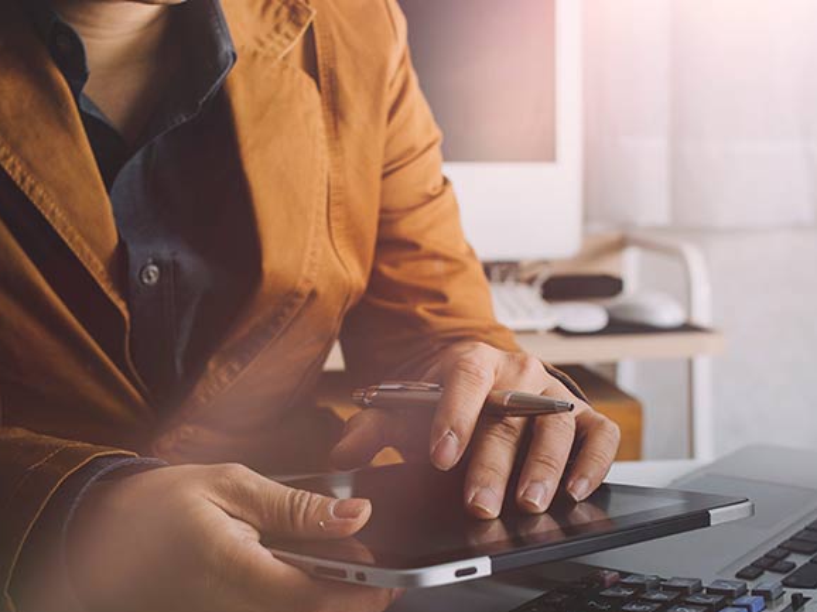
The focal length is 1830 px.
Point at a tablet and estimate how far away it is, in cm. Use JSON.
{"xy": [475, 544], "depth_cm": 63.3}
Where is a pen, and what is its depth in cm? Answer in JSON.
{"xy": [436, 390], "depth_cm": 80.8}
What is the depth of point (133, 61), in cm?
103.2
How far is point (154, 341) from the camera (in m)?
1.02
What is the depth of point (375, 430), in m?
0.83
